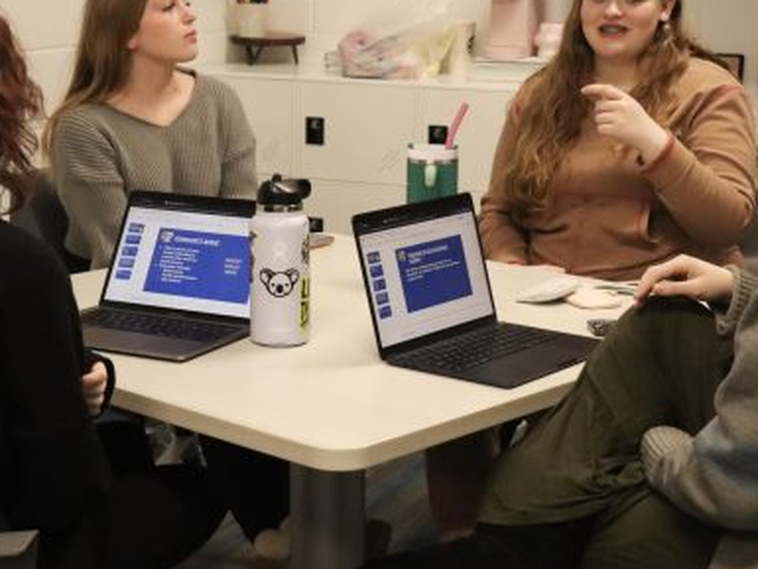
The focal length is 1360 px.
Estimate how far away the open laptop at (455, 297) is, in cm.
198.3
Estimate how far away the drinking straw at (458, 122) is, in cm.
351.6
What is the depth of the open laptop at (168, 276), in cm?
213.9
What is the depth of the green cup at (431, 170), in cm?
267.2
